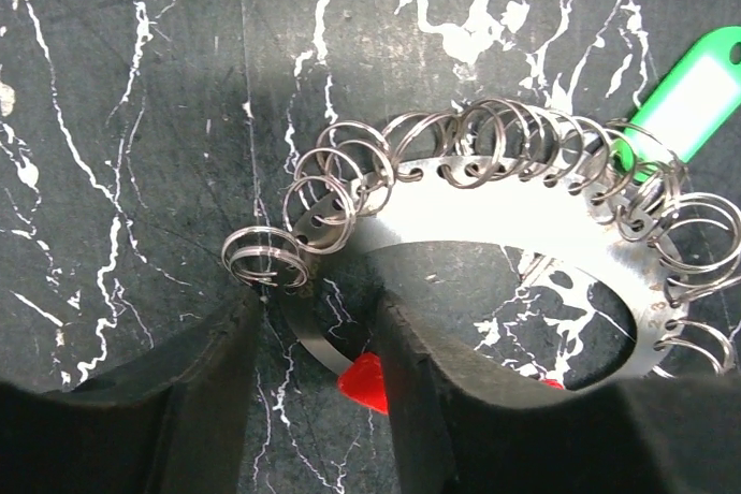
Operator: If I tell someone standing where the camera is to look left of the green tag at x=712, y=78 to find the red tag at x=361, y=387, is that correct advice?
Robot: yes
Operator: Using top-left origin pixel coordinates, which of the red tag at x=361, y=387 or the green tag at x=712, y=78 has the minimum vertical coordinate?
Robot: the green tag
Operator: Between the green tag at x=712, y=78 and the red tag at x=361, y=387, which would max() with key set to pixel x return, the red tag at x=361, y=387 or the green tag at x=712, y=78?
Robot: the green tag
